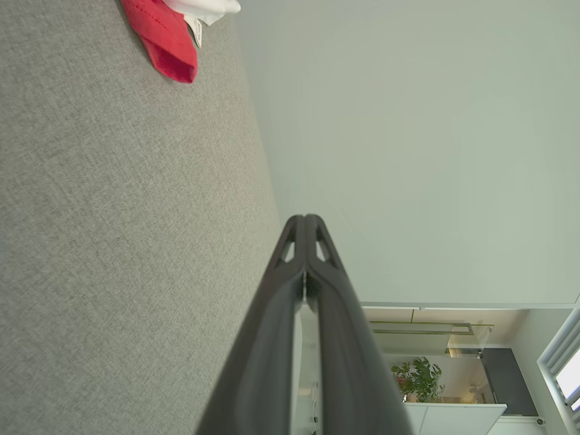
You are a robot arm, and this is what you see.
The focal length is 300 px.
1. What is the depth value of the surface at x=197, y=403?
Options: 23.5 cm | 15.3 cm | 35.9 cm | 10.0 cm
23.5 cm
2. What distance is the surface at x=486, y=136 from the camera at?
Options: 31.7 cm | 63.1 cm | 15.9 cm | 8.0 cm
63.1 cm
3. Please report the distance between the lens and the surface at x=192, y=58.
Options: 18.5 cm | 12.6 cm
18.5 cm
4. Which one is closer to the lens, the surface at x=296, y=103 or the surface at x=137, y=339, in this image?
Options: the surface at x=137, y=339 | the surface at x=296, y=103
the surface at x=137, y=339
